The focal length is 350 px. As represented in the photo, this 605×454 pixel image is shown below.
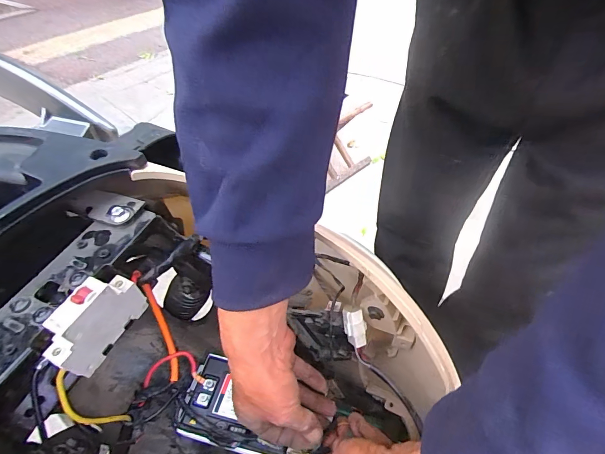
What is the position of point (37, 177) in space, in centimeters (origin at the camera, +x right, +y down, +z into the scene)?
(-22.2, -4.1, 30.0)

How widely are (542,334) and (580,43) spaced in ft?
1.046

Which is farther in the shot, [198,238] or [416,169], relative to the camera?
[416,169]

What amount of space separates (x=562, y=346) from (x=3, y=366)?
0.337m

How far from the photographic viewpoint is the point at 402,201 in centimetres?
56.4

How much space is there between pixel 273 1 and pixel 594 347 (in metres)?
0.212

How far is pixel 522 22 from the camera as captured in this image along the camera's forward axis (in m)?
0.352

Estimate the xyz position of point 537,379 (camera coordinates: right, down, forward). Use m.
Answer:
(0.108, 0.070, 0.156)

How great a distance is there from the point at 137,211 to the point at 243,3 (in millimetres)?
220

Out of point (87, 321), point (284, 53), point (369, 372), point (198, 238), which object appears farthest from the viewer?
point (369, 372)

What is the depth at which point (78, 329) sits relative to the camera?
10.29 inches

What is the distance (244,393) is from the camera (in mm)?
285

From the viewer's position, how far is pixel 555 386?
0.149 meters

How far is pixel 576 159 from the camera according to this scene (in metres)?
0.365

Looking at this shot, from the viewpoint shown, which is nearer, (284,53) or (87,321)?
(284,53)

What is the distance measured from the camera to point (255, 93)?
195mm

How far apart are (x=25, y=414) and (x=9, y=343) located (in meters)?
0.117

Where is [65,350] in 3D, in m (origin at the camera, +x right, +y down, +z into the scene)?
(-0.175, 0.092, 0.261)

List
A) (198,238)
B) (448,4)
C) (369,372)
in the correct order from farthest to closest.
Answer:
1. (369,372)
2. (448,4)
3. (198,238)

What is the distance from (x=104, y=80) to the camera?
7.848 feet

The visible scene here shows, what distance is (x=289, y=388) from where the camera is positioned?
293 millimetres

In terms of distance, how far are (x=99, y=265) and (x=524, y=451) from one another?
1.027 ft

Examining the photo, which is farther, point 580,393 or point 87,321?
point 87,321
